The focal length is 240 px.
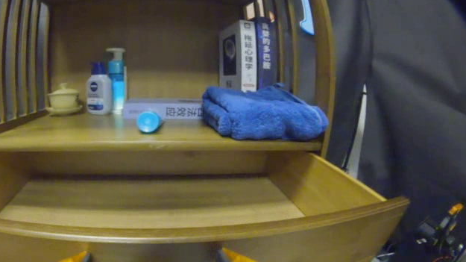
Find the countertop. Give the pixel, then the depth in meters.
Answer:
(91, 141), 0.275 meters

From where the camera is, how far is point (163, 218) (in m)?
0.318

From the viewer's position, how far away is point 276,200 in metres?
0.414

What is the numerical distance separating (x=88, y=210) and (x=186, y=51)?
0.513 metres

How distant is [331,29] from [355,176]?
3.330 ft

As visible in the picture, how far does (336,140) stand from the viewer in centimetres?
105.3

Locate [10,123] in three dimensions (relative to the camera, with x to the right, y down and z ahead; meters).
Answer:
(-0.393, -0.034, 0.309)

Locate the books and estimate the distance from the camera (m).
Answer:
[246, 55], 0.500 m

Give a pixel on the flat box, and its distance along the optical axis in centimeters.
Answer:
(165, 108), 47.1 centimeters

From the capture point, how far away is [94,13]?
51.1 cm

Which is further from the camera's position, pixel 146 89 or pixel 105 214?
pixel 146 89

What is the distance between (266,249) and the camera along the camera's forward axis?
0.147 metres

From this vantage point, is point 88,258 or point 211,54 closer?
point 88,258

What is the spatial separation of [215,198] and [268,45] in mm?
376

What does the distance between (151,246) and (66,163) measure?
0.372 metres

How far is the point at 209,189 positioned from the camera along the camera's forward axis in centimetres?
42.3

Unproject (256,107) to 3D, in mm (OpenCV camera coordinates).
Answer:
(33, -37, 338)

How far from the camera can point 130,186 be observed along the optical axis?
1.276ft

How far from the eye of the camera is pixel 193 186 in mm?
423

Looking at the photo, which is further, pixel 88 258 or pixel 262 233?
pixel 262 233
